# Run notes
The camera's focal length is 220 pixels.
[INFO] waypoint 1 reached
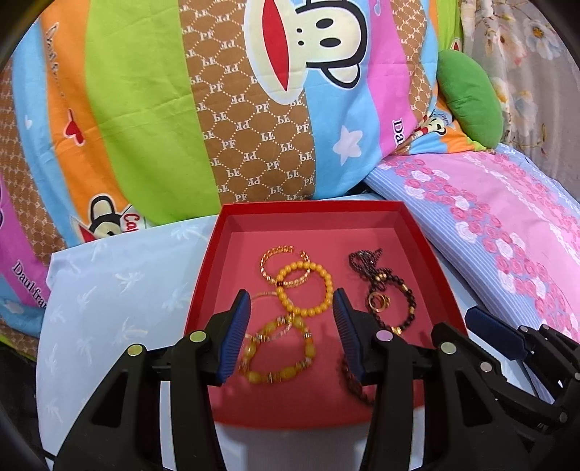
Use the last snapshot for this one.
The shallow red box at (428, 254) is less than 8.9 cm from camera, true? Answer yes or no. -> no
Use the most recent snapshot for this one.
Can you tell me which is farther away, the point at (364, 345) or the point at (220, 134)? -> Probably the point at (220, 134).
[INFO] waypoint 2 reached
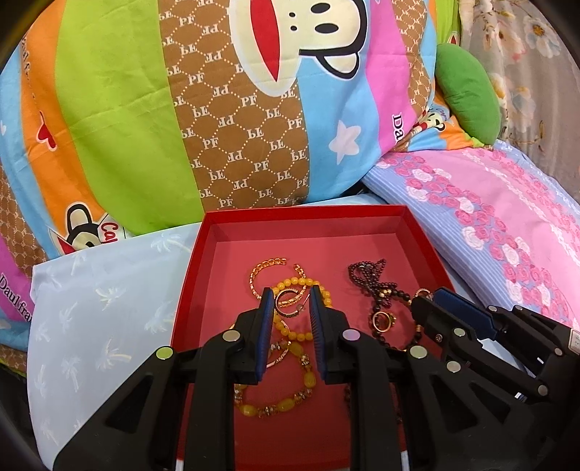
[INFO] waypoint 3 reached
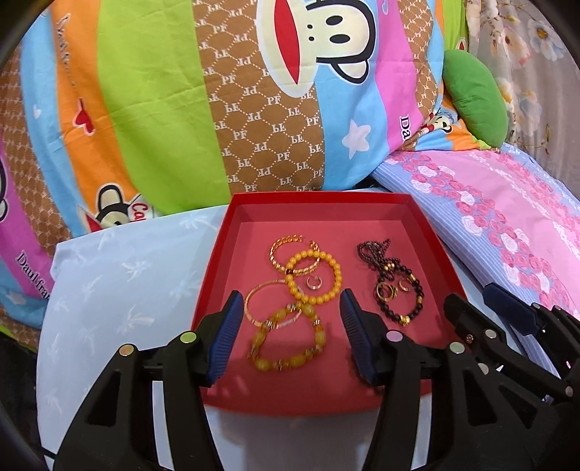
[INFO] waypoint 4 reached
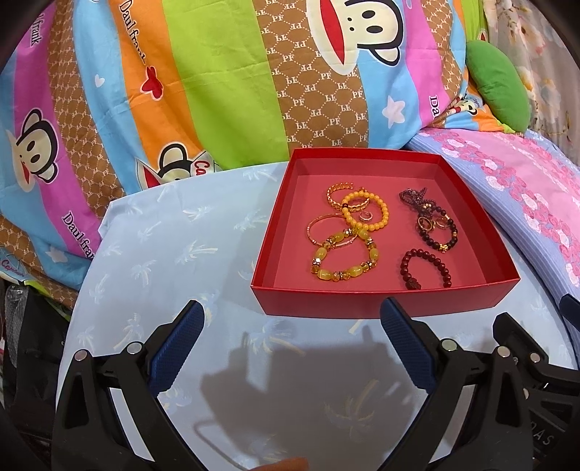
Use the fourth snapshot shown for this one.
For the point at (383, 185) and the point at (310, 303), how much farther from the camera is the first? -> Looks like 14.9 cm.
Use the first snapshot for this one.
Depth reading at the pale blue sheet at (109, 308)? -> Estimated at 21.8 cm.
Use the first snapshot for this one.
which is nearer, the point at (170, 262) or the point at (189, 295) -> That would be the point at (189, 295).
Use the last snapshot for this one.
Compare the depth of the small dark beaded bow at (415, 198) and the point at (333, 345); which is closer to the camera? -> The point at (333, 345) is closer to the camera.
